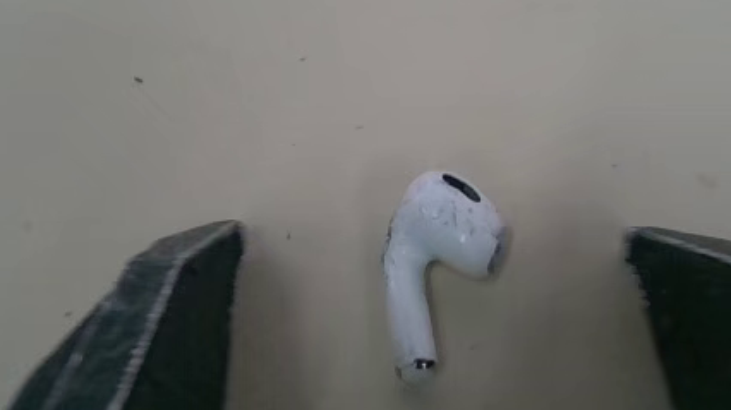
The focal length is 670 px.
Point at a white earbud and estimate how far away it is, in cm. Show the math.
Location: (438, 244)
Edge pixels: (389, 328), (476, 188)
Size in pixels = sqrt((476 - 389)^2 + (328 - 188)^2) = 165 px
True size ≈ 2.4 cm
Depth = focal length * true size / size in pixels = 670 * 2.4 / 165 = 9.7 cm
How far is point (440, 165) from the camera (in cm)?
10.9
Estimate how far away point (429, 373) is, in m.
0.095
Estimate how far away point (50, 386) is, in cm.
6.1
